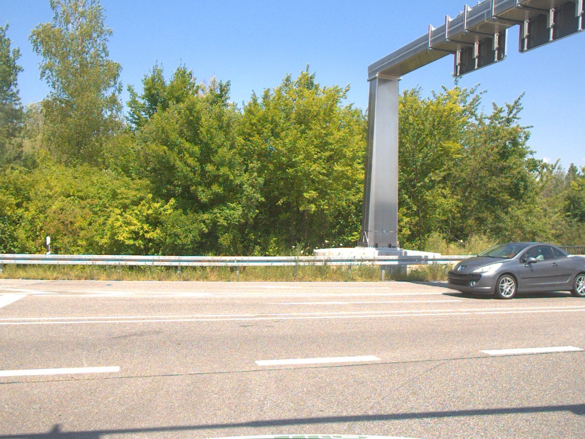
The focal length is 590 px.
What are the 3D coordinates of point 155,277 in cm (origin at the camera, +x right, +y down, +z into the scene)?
(-458, 184, 1977)

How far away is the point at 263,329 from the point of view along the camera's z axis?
29.9 feet

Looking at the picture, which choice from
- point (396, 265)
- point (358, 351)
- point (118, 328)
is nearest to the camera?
point (358, 351)

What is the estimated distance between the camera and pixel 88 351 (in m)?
7.17

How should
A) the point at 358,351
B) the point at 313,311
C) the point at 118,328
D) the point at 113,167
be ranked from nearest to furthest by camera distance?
the point at 358,351 → the point at 118,328 → the point at 313,311 → the point at 113,167

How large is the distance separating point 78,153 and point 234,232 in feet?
46.3

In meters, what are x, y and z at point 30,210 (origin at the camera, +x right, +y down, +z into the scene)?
(-10.28, -0.35, 23.08)

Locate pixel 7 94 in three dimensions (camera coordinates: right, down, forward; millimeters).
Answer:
(-12603, -5250, 26008)

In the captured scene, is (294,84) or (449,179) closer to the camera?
(294,84)

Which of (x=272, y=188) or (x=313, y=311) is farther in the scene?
(x=272, y=188)

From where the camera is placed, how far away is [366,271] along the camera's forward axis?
832 inches

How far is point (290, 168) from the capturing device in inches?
962

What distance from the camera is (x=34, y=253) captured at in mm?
22095

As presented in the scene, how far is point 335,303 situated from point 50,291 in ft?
24.0

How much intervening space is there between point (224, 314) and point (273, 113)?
1348cm

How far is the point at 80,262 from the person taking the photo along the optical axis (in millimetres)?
19712

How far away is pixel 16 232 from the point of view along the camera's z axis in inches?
854

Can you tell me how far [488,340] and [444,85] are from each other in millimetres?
27593

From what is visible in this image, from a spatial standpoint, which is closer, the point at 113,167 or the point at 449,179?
the point at 113,167

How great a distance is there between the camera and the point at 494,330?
9.25 m

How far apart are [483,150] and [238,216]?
14.2 meters

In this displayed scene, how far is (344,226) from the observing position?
30459 millimetres

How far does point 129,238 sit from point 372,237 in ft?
30.4
